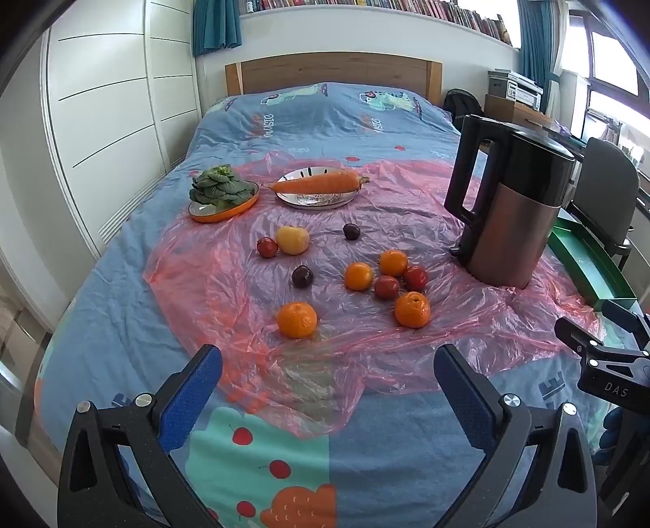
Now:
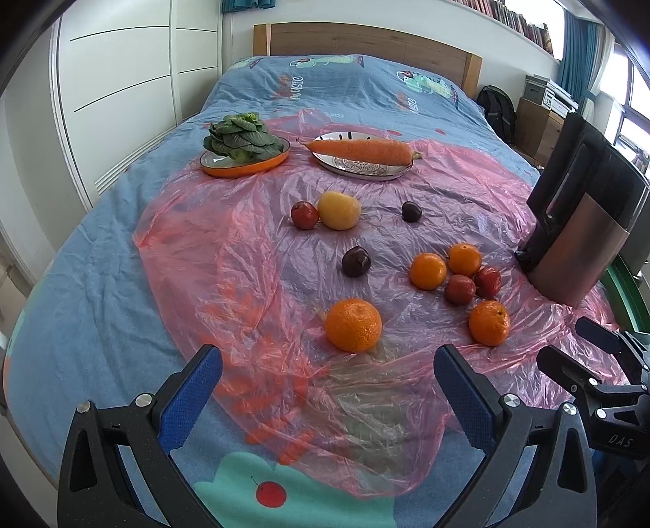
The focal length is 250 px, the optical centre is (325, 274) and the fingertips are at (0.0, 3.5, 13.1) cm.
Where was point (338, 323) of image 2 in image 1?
[283, 318]
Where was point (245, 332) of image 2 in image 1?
[225, 330]
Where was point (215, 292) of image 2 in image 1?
[205, 307]
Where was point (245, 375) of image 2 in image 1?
[225, 357]
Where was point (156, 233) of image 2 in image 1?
[161, 272]
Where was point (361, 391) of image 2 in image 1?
[302, 363]
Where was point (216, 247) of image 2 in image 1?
[205, 278]
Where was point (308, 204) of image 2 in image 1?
[269, 238]
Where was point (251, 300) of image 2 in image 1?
[229, 310]
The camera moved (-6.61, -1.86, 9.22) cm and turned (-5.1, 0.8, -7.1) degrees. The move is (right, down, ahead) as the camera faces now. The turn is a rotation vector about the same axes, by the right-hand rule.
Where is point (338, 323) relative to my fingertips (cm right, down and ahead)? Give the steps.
Same point in image 1: (283, 318)
Lens distortion: small
Corrected for the turn = (283, 318) rotated by (5.1, -0.8, 7.1) degrees = (276, 290)
Shift in x = 276 − 338 = -62 px
Pixels from centre = 276 − 325 = -49 px
Depth = (focal length × move right − pixels from centre × move ahead) ÷ shift = (250 × (-6.61) − (-49) × 9.22) ÷ (-62) = (-1652.5 − (-451.78)) ÷ (-62) = -1200.72 ÷ (-62) = 19.4 cm
Right of the camera = (x − centre x) × depth ÷ focal length = (338 − 325) × 19.4 ÷ 250 = 1.0 cm
Down from the camera = (y − centre y) × depth ÷ focal length = (323 − 274) × 19.4 ÷ 250 = 3.8 cm
Offset = (right, down, depth) − fingertips = (1.0, 3.8, 19.4) − (0.0, 3.5, 13.1) = (1.0, 0.3, 6.3) cm
Between the fingers? no
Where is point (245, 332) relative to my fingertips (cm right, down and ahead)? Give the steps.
Same point in image 1: (225, 330)
Lens distortion: small
Corrected for the turn = (225, 330) rotated by (5.1, -0.8, 7.1) degrees = (218, 295)
Shift in y = 295 − 332 = -37 px
Pixels from centre = 295 − 274 = 21 px
Depth = (focal length × move down − pixels from centre × move ahead) ÷ shift = (250 × (-1.86) − 21 × 9.22) ÷ (-37) = (-465 − 193.62) ÷ (-37) = -658.62 ÷ (-37) = 17.8 cm
Right of the camera ≈ -6.1 cm
Down from the camera ≈ 4.4 cm
Offset = (right, down, depth) − fingertips = (-6.1, 4.4, 17.8) − (0.0, 3.5, 13.1) = (-6.1, 0.9, 4.7) cm
Between the fingers? no
